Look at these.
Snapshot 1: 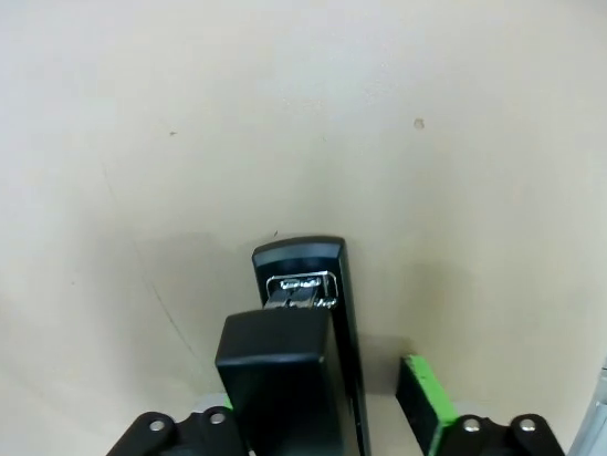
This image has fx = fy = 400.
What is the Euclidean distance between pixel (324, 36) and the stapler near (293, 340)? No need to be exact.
4in
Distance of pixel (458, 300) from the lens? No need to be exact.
6in
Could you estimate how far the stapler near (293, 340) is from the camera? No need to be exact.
3in
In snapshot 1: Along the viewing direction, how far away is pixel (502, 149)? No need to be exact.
5in
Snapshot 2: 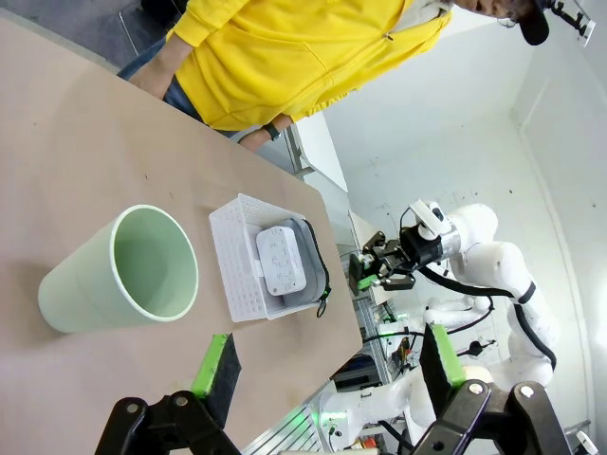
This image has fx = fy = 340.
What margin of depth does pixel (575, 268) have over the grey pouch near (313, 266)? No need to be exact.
80in
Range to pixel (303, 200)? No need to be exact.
42in
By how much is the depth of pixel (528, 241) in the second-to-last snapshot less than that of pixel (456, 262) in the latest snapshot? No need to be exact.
22in
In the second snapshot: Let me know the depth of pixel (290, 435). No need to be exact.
32in
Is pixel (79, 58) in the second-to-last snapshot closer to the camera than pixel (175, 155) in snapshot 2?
yes
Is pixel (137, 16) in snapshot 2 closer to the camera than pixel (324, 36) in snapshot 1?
no
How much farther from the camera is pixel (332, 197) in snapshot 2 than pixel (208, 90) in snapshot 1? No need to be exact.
59in
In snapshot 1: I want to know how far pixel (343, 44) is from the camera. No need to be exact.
5in
